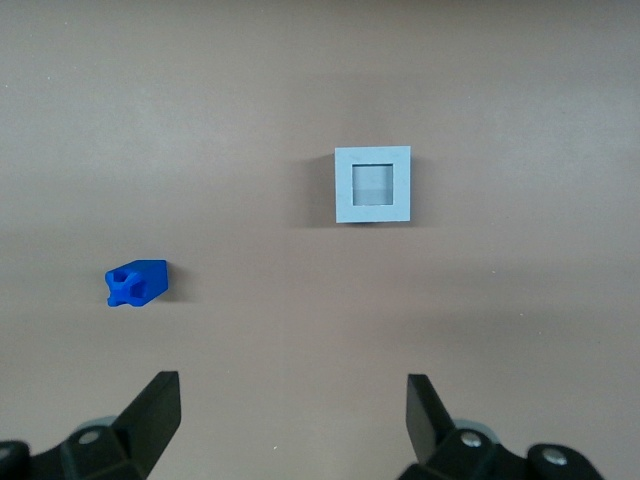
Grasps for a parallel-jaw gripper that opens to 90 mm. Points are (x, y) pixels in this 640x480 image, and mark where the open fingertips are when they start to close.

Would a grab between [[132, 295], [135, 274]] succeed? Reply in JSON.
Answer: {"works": false, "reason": "too_narrow"}

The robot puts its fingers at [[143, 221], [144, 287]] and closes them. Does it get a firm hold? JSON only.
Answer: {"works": false, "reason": "finger_hits_object"}

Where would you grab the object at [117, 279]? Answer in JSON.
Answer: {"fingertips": [[116, 311], [149, 258]]}

